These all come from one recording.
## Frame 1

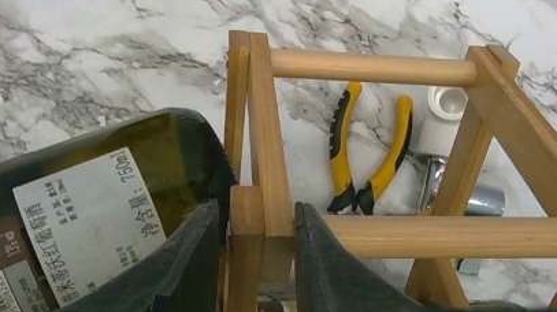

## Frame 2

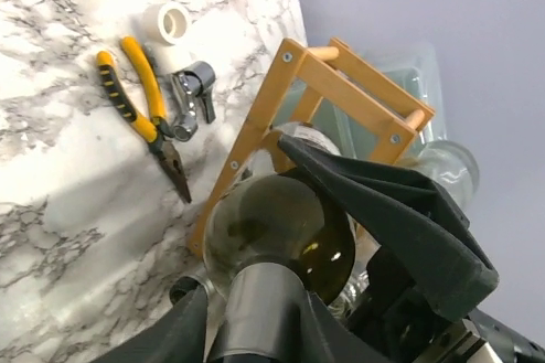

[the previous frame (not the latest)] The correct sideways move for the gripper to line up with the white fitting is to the right.
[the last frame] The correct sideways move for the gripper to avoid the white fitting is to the right.
